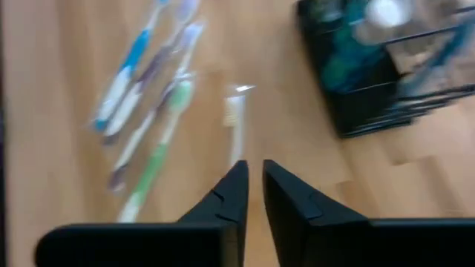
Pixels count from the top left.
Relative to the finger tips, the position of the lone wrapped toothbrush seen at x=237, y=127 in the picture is higher.
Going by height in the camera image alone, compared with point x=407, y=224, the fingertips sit higher.
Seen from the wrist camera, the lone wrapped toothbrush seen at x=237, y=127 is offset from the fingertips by 1.0 centimeters left.
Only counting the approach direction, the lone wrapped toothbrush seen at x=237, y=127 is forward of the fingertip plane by 13.0 centimeters.
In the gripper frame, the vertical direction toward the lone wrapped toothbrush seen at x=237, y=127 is down.
